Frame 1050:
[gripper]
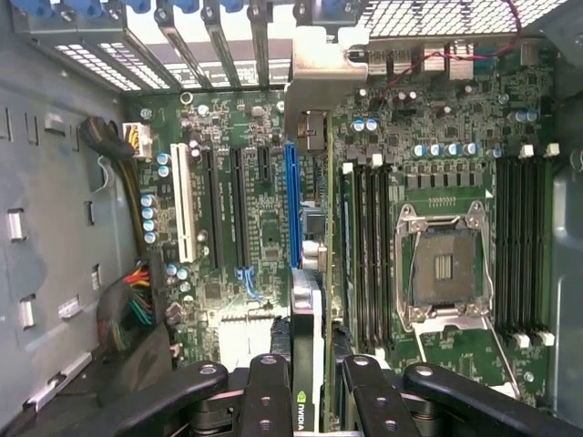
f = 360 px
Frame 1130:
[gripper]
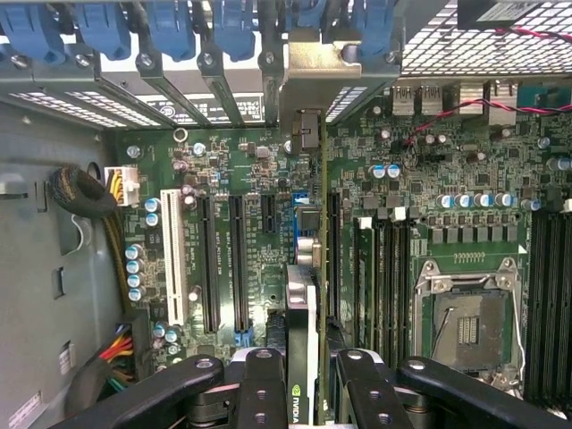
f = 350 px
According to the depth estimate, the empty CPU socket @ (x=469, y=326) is 9.6 in from the camera.
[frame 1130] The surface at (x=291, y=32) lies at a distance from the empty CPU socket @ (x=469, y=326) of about 9.0 in.
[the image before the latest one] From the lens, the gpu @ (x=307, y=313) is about 5.2 in away.
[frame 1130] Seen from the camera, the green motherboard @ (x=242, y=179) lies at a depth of 9.0 in.
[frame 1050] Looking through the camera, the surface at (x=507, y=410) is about 3.2 in away.
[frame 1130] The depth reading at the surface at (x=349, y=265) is 9.3 in.
